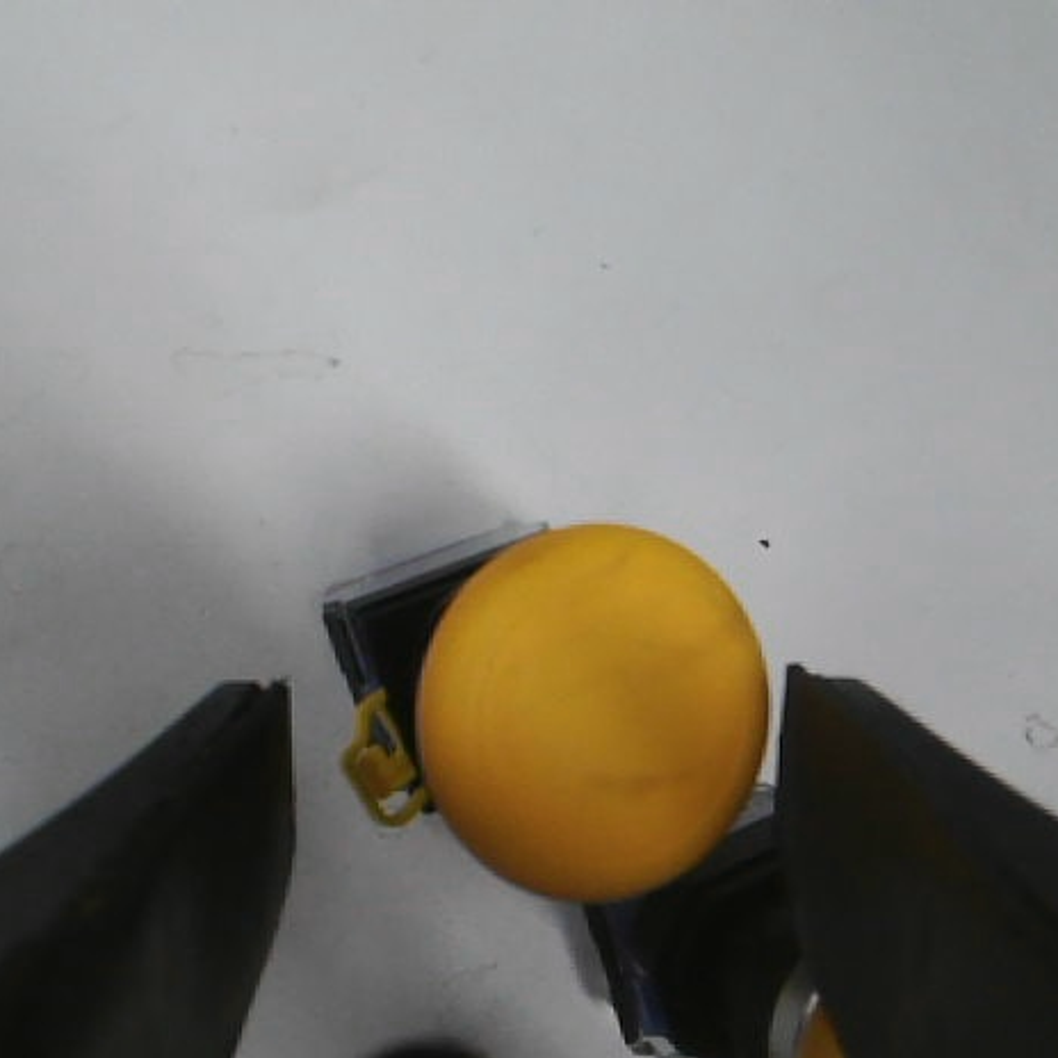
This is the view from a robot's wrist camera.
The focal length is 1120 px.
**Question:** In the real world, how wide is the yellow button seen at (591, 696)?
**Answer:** Width-wise, the yellow button seen at (591, 696) comes in at 3.7 cm.

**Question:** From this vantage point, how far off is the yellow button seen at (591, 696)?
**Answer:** The scene depth at the yellow button seen at (591, 696) is 11.2 cm.

